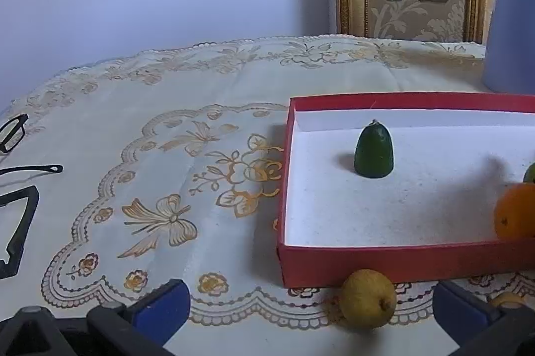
### Which side of centre, left or right, is the only one the dark green fruit at 373,160 is present in?
right

### For an observer way out past the yellow fruit at 367,299 and the dark green fruit at 373,160, facing the camera, which would be the background object, the dark green fruit at 373,160 or the yellow fruit at 367,299?
the yellow fruit

### If each object's y is its pixel distance from the top edge of the image, which is nearer zero, the dark green fruit at 373,160 or the yellow fruit at 367,299?
the dark green fruit

### For the dark green fruit at 373,160 to come late in a sideways sweep across the picture, which side should the sweep start on, right or left?
left

